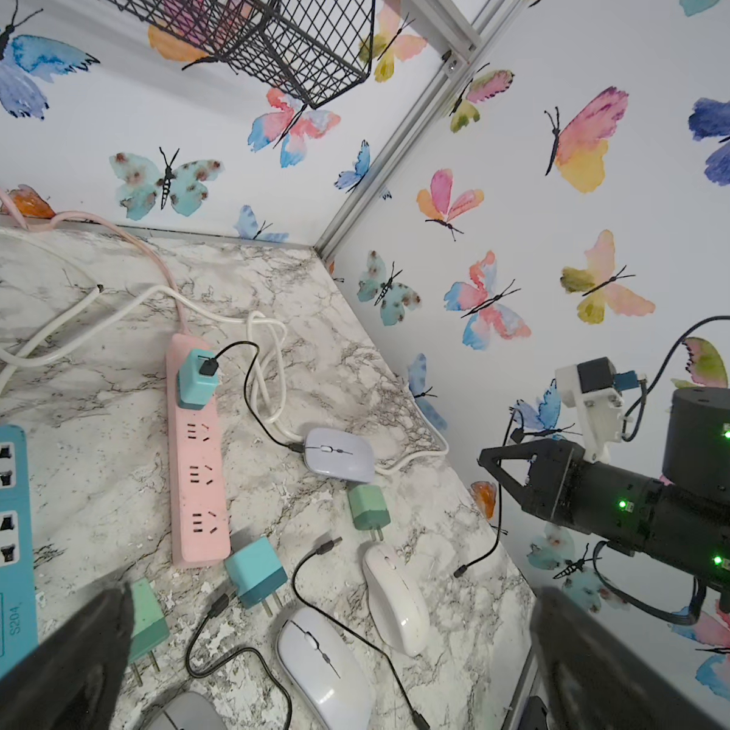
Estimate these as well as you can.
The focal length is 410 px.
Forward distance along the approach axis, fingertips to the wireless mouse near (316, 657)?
6.1 inches
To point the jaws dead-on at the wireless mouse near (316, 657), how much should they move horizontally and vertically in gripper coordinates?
0.3 inches left / 11.3 inches down
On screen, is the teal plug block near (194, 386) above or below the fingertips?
above
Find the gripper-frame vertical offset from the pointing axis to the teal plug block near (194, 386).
3.9 inches down
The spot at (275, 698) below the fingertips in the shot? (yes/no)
yes
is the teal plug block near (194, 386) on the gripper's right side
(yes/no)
no
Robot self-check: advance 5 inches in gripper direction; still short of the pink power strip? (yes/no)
yes
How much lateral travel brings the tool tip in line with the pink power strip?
5.1 inches left
